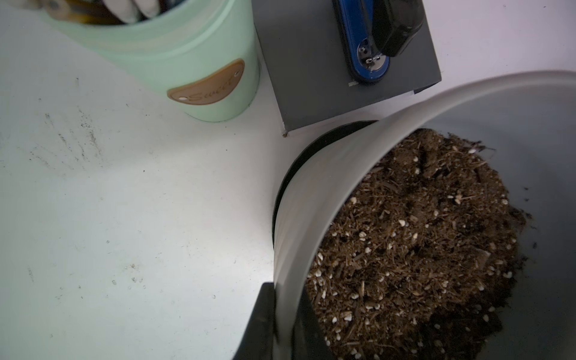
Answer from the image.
Q1. What's the range from the camera to the spot at (428, 238)? A rough figure will do.
A1. 151 millimeters

Q2. What's the range from the camera to the spot at (196, 304)? A rough figure will do.
A2. 237 millimeters

Q3. What's the range from the camera to the spot at (159, 237)? A rough figure will do.
A3. 230 millimeters

Q4. What's the range from the camera to the spot at (449, 79)? A rough figure will do.
A4. 248 millimeters

Q5. What's the range from the camera to the spot at (243, 29)? A rough figure will do.
A5. 124 millimeters

Q6. What's the range from the camera to the spot at (339, 291)? A rough figure will do.
A6. 147 millimeters

Q7. Camera-to-spot at (217, 253) range? A rough figure will do.
A7. 236 millimeters

Q8. Using depth, how far is the spot at (339, 291) from the spot at (196, 304)? A rough figure will do.
A8. 179 millimeters

